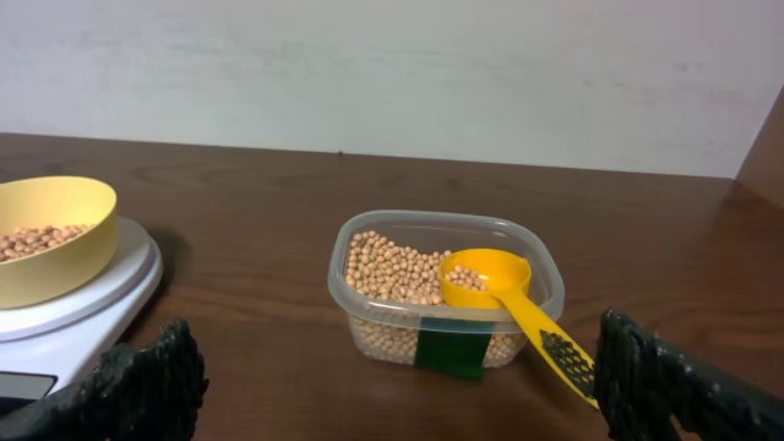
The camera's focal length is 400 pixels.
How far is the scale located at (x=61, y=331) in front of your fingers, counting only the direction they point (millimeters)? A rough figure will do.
About 137mm

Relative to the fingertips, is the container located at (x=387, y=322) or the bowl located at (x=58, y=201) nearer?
The container

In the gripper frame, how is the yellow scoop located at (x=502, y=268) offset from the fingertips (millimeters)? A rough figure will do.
Right by 85mm / down by 87mm / forward by 185mm

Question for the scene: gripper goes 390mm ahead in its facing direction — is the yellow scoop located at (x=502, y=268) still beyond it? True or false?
False

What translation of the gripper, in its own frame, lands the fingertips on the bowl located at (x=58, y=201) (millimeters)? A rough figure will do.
Left by 269mm / down by 49mm / forward by 222mm

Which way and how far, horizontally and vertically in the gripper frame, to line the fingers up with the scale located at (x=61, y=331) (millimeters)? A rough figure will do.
Left by 221mm / down by 109mm

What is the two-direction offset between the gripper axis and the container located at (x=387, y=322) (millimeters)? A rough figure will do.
Left by 1mm / down by 87mm

